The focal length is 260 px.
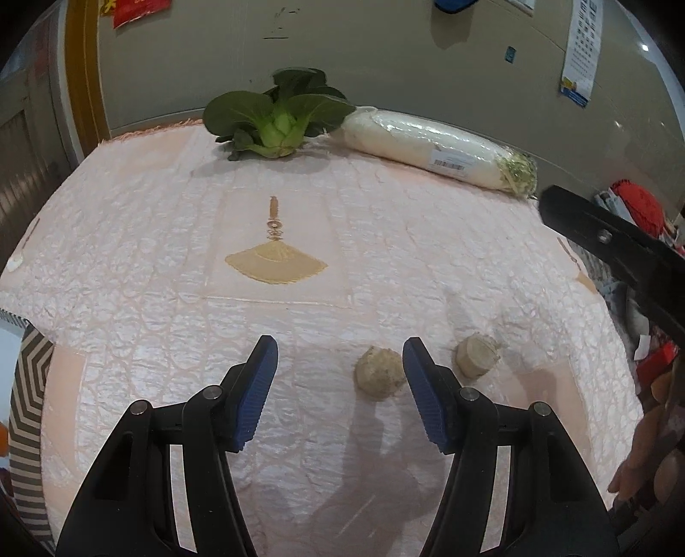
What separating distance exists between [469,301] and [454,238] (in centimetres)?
7.5

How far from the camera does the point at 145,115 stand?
1.391ft

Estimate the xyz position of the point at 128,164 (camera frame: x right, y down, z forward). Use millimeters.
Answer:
(-312, -170, 268)

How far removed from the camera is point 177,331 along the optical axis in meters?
0.15

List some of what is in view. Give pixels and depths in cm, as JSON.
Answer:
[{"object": "worktop", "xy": [128, 240], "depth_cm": 18.6}]

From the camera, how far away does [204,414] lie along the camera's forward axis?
0.06 meters

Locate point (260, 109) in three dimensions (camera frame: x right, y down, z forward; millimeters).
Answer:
(-86, -186, 235)

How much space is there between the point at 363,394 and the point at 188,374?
10.6 centimetres

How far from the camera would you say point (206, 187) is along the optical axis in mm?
244

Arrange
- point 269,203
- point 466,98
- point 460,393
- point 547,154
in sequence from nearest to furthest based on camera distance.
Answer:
1. point 460,393
2. point 269,203
3. point 466,98
4. point 547,154

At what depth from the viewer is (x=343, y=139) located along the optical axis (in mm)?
307

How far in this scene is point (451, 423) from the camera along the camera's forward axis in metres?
0.07

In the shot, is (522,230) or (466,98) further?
(466,98)

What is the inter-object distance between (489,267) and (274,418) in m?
0.22

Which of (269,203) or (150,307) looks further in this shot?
(269,203)

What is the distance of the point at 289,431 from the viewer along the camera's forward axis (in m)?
0.12

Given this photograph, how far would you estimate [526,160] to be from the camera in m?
0.29

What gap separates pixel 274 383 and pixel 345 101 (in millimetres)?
271
